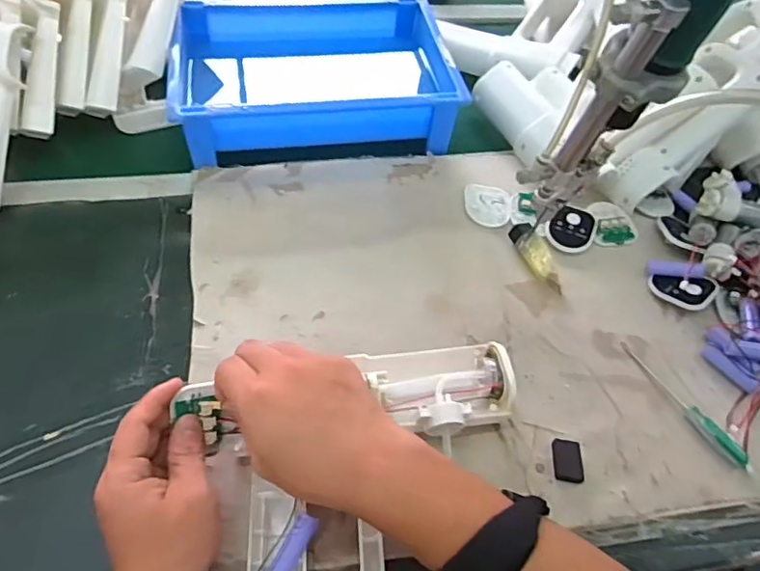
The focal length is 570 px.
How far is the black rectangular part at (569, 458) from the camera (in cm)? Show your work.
Opposite edges: (565, 439), (570, 482)
Physical size ≈ 3.3 cm
Size in pixels = √((570 - 565)² + (482 - 439)²) = 43 px
Distance = focal length · physical size / size in pixels = 570 · 3.3 / 43 = 43.7 cm
